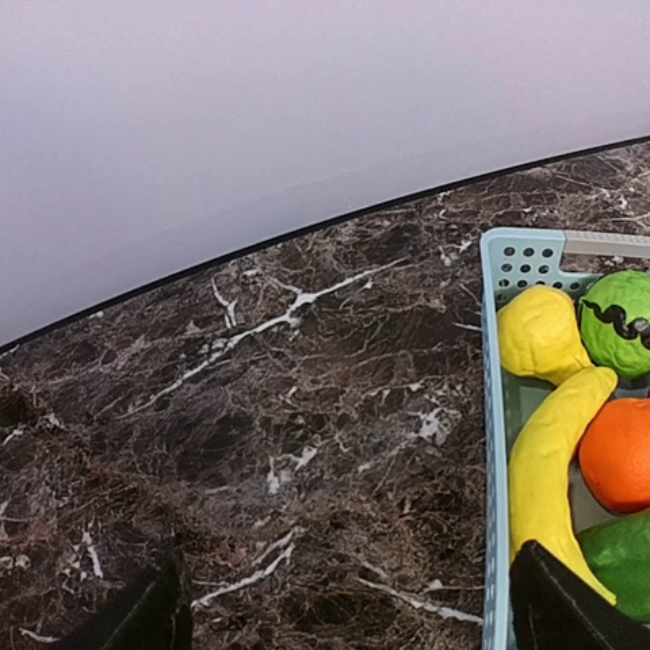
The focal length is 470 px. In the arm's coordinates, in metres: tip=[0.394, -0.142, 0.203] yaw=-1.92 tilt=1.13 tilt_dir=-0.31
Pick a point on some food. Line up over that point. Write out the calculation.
Food: pixel (545, 447)
Going straight down, the gripper lands at: (381, 627)
Offset right in the image ≈ 0.090 m
Offset up in the image ≈ 0.074 m
Image right, in the arm's axes = (cos(yaw), sin(yaw)) = (cos(-1.92), sin(-1.92)) = (-0.342, -0.940)
Image up, in the arm's axes = (-sin(yaw), cos(yaw)) = (0.940, -0.342)
Move = offset right × image right + offset up × image up = 0.090 × (-0.342, -0.940) + 0.074 × (0.940, -0.342) = (0.039, -0.110) m
Goal = tip + move = (0.394, -0.142) + (0.039, -0.110) = (0.433, -0.252) m
Length of the move = √(0.039² + (-0.110)²) = 0.117 m
Lined up to begin with (within 0.02 m)? 0.117 ≥ 0.02, so no
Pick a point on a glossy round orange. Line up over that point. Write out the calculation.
Glossy round orange: pixel (638, 443)
Going straight down, the gripper lands at: (381, 627)
Offset right in the image ≈ 0.154 m
Offset up in the image ≈ 0.074 m
Image right, in the arm's axes = (cos(yaw), sin(yaw)) = (cos(-1.92), sin(-1.92)) = (-0.342, -0.940)
Image up, in the arm's axes = (-sin(yaw), cos(yaw)) = (0.940, -0.342)
Move = offset right × image right + offset up × image up = 0.154 × (-0.342, -0.940) + 0.074 × (0.940, -0.342) = (0.017, -0.170) m
Goal = tip + move = (0.394, -0.142) + (0.017, -0.170) = (0.411, -0.312) m
Length of the move = √(0.017² + (-0.170)²) = 0.171 m
Lined up to begin with (within 0.02 m)? 0.171 ≥ 0.02, so no
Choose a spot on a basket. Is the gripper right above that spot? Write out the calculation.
Basket: pixel (523, 257)
Going straight down, the gripper lands at: (381, 627)
Offset right in the image ≈ 0.121 m
Offset up in the image ≈ 0.229 m
Image right, in the arm's axes = (cos(yaw), sin(yaw)) = (cos(-1.92), sin(-1.92)) = (-0.342, -0.940)
Image up, in the arm's axes = (-sin(yaw), cos(yaw)) = (0.940, -0.342)
Move = offset right × image right + offset up × image up = 0.121 × (-0.342, -0.940) + 0.229 × (0.940, -0.342) = (0.174, -0.192) m
Goal = tip + move = (0.394, -0.142) + (0.174, -0.192) = (0.568, -0.334) m
Length of the move = √(0.174² + (-0.192)²) = 0.259 m
Lined up (within 0.02 m)? 0.259 ≥ 0.02, so no
